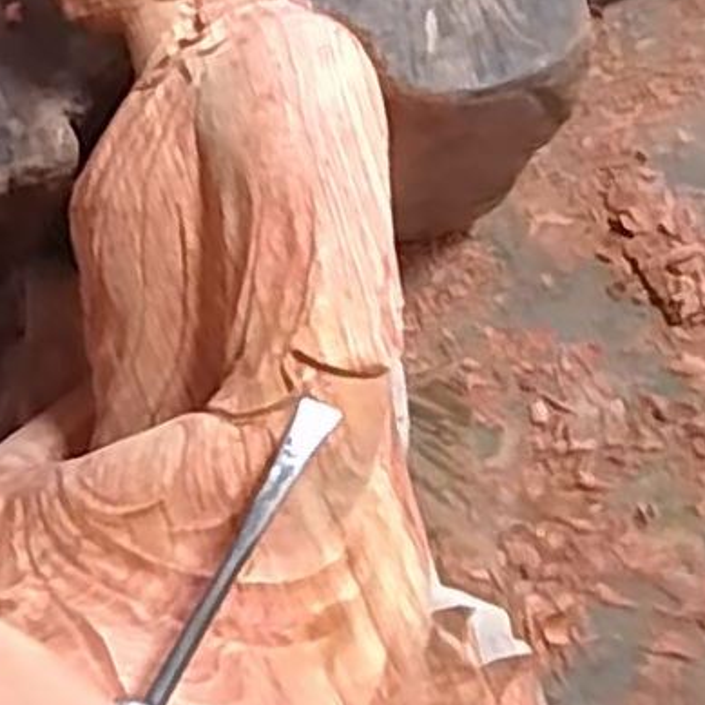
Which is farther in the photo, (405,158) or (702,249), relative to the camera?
(702,249)

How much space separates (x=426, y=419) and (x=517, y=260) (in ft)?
0.309

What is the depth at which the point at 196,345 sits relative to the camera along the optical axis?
286 millimetres

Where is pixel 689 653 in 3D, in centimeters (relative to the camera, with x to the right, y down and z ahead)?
(13.0, 11.5, 49.0)

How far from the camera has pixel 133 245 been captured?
0.282 metres

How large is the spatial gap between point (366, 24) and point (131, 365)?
5.03 inches

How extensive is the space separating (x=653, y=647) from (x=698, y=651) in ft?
0.058

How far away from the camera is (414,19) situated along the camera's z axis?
1.131 feet

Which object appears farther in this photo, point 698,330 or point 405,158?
point 698,330

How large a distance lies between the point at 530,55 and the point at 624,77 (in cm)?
19.1

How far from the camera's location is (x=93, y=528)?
0.257m

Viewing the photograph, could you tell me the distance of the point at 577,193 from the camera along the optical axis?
1.673ft

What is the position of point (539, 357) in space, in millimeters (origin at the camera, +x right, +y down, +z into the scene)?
(77, 1, 501)

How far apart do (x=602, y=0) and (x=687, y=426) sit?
7.51 inches

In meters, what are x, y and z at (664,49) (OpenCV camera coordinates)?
(0.140, -0.136, 0.526)

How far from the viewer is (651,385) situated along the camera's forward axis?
50.0cm

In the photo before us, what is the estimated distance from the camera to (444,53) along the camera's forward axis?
13.47 inches

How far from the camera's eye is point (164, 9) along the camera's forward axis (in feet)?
0.972

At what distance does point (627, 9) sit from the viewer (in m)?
0.525

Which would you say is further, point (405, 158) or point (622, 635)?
point (622, 635)

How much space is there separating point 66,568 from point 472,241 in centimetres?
29.4
